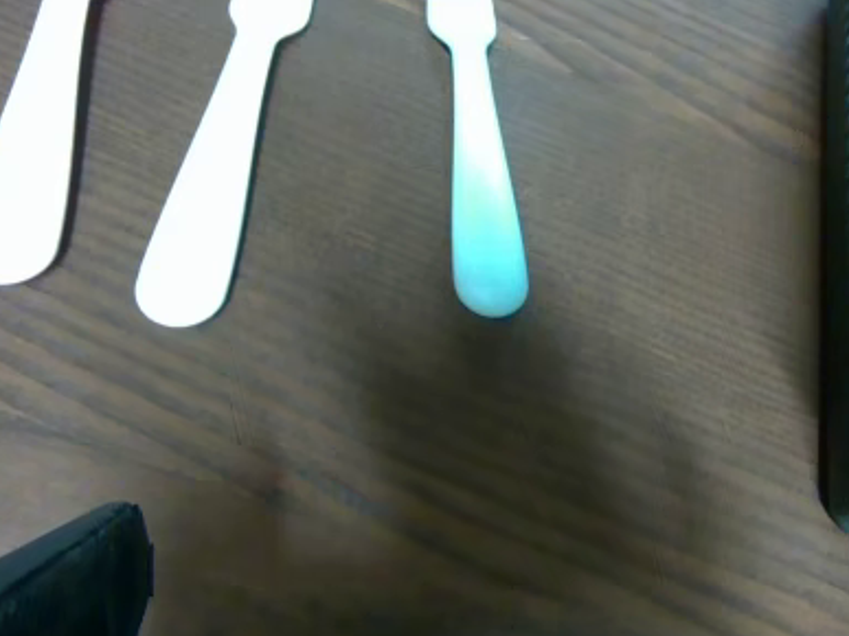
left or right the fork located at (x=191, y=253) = left
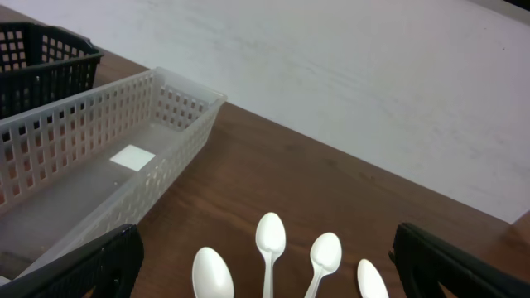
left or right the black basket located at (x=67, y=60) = left
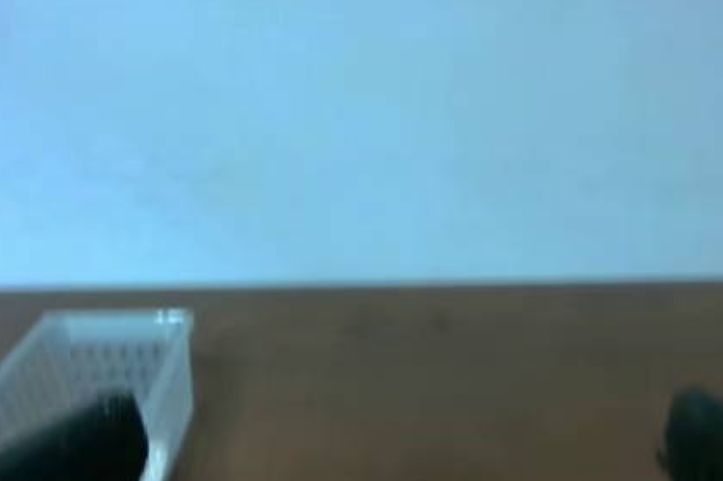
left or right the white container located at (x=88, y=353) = left
